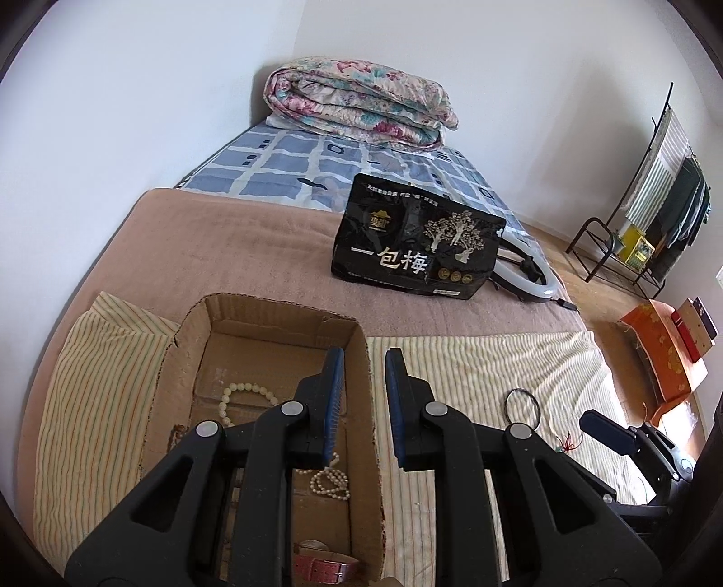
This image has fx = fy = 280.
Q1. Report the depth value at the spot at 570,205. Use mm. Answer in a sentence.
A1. Relative to the camera, the spot at 570,205 sits at a depth of 1634 millimetres.

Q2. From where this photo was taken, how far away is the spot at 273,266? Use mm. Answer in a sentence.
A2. The spot at 273,266 appears at a camera distance of 382 millimetres.

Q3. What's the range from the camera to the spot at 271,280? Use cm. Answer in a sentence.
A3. The spot at 271,280 sits 36.3 centimetres from the camera.

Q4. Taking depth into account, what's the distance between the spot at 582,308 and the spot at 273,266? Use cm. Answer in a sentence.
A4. Taking depth into account, the spot at 582,308 and the spot at 273,266 are 157.5 centimetres apart.

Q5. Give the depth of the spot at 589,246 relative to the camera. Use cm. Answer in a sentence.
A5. The spot at 589,246 lies at roughly 177.9 centimetres from the camera.

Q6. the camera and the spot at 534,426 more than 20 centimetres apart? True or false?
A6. true

